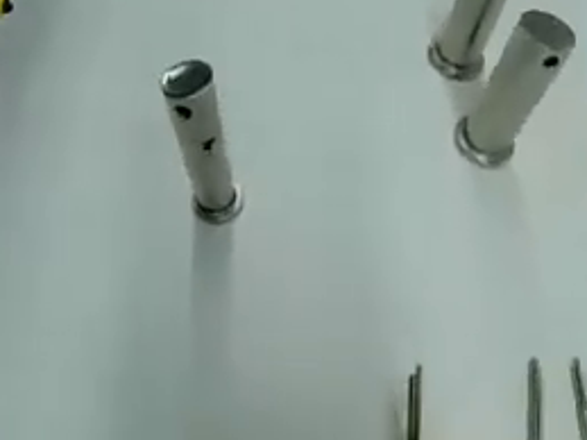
Query: Tell me the distance from the viewpoint to the point at column 490, row 223. In cm, please. Format: JSON
Result: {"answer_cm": 17.0}
Query: Is the point at column 75, row 1 further back in the scene than the point at column 103, row 325? Format: JSON
Result: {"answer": true}
Query: i need the depth for the point at column 406, row 370
In cm, please. Format: JSON
Result: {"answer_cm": 14.7}
Query: From where this photo was taken, how far away is the point at column 470, row 357? In cm, please. Format: JSON
Result: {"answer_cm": 14.8}
Query: What's the depth of the point at column 118, row 234 in this frame? In cm, please. Format: JSON
Result: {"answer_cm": 16.8}
Query: What's the distance to the point at column 447, row 248 from the camera position? In cm, please. Format: JSON
Result: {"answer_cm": 16.6}
Query: Between the point at column 406, row 370 and the point at column 470, row 357, how far is it? In cm, please. Format: JSON
Result: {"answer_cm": 2.3}
